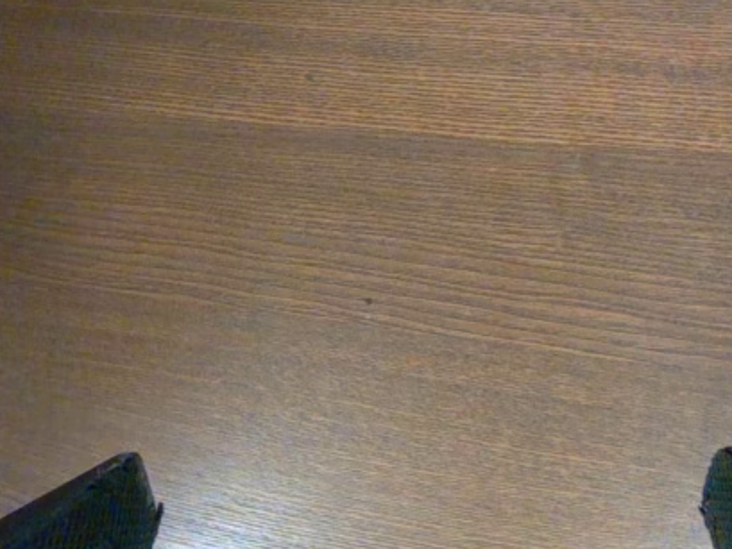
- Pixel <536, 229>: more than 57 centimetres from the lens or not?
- no
